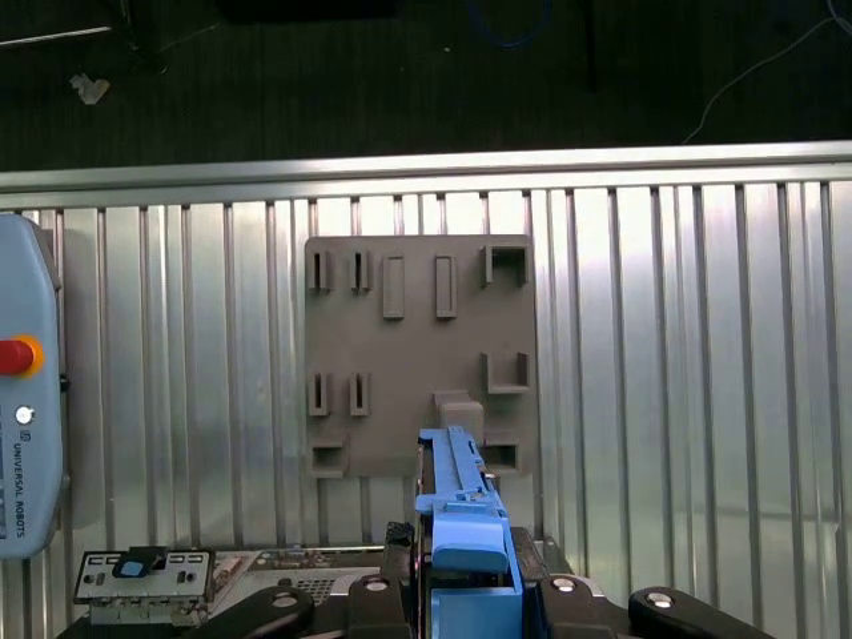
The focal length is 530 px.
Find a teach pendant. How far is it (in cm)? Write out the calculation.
Position in the image: (20, 401)
Opposite edges: (33, 225), (33, 557)
Apparent size = 557 - 225 = 332 px
True size ~ 28.4 cm
Depth = focal length * true size / apparent size = 530 * 28.4 / 332 = 45.3 cm
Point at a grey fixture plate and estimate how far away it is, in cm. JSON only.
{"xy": [420, 352], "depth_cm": 47.5}
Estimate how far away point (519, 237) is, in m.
0.473
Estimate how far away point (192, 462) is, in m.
0.485
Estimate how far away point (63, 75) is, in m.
1.306
